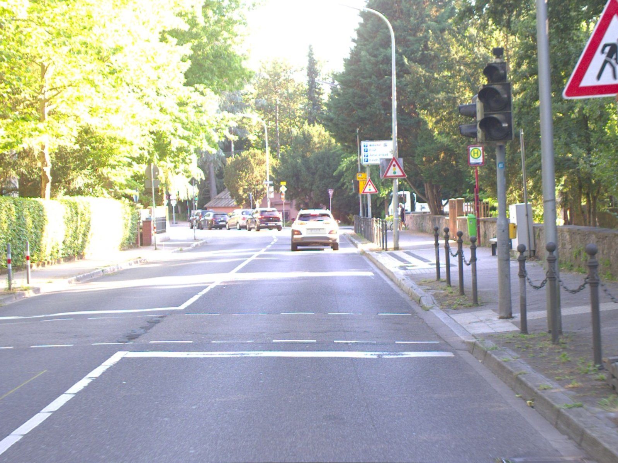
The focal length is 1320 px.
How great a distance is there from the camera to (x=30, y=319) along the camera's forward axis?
67.5 feet

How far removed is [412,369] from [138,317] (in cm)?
742

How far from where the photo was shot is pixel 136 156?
55723 millimetres

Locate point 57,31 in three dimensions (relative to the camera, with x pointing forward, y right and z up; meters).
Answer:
(37.82, -7.19, 5.68)

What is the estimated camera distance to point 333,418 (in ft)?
32.6

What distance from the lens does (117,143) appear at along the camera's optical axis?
55.3 meters

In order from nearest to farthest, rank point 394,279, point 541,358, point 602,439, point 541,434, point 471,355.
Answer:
point 602,439
point 541,434
point 541,358
point 471,355
point 394,279

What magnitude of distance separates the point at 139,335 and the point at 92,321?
107 inches

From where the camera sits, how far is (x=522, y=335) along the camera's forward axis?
52.2 feet

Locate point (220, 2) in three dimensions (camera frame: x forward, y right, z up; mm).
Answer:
(66021, -4419, 11378)

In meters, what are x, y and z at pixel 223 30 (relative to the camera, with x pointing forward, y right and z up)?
(71.29, -4.63, 10.78)

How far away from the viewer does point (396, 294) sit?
24448mm

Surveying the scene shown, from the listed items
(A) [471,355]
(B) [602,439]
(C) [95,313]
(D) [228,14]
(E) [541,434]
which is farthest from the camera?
(D) [228,14]

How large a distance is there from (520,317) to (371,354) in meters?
3.38

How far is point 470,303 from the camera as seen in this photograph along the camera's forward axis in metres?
20.4

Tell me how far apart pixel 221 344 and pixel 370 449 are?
6903 millimetres

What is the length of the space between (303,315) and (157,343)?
4611mm

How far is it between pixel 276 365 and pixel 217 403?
269cm

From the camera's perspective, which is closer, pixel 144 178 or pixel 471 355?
pixel 471 355

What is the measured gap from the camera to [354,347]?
49.5 ft

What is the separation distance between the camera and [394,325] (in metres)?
18.0

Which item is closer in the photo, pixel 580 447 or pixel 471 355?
pixel 580 447

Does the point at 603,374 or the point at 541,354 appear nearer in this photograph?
the point at 603,374
